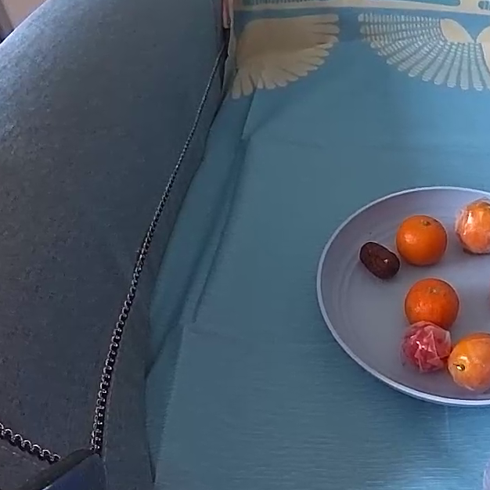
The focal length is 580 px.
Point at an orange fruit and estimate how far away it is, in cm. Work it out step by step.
Location: (430, 299)
Edge pixels: (404, 298), (459, 306)
Apparent size = √((459 − 404)² + (306 − 298)²) = 56 px
Actual size ≈ 3.5 cm
Depth = focal length × actual size / apparent size = 580 × 3.5 / 56 = 36.2 cm
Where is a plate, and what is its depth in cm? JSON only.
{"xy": [361, 310], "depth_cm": 37.9}
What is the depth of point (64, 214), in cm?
31.8
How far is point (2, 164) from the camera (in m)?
0.301
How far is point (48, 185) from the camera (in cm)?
31.6
